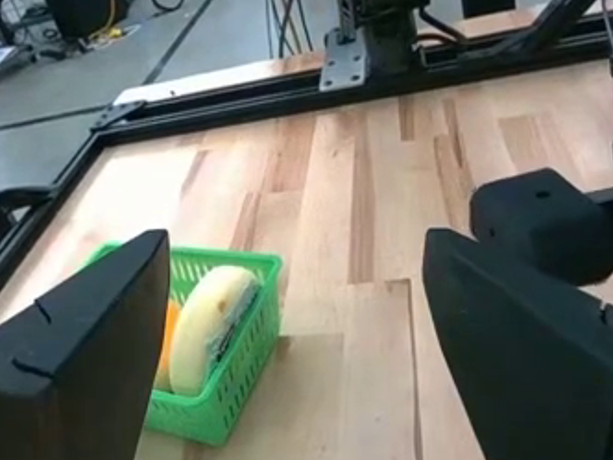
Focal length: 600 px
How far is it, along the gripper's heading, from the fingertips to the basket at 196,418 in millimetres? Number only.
152

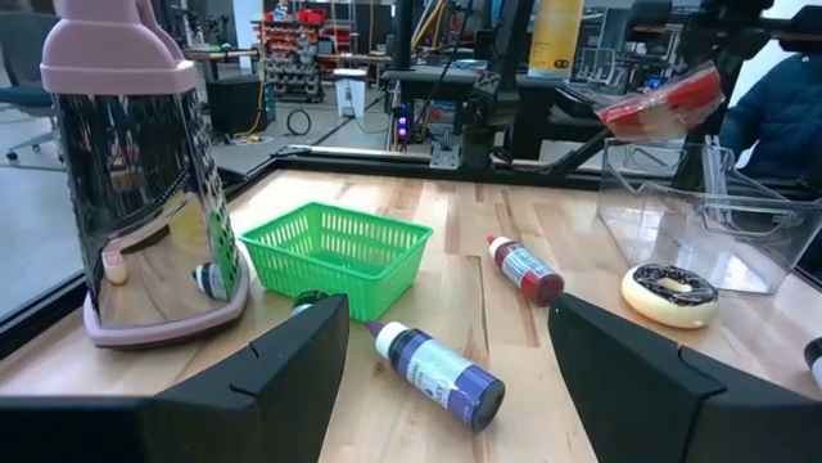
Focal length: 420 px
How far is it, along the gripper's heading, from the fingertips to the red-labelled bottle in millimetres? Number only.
249

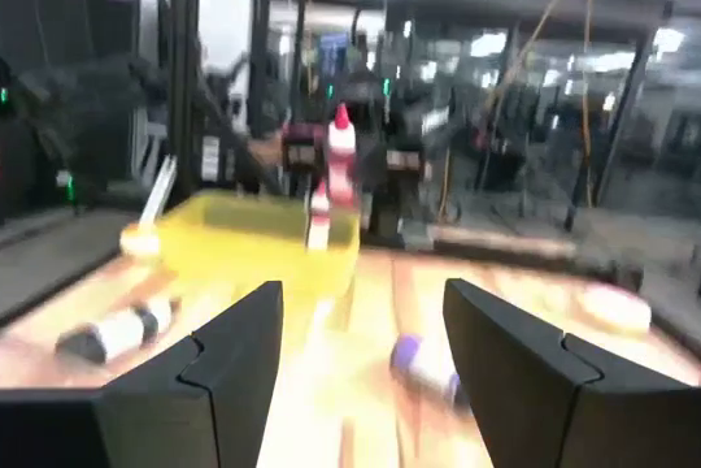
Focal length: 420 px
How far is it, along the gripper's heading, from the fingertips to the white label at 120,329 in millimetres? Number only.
215

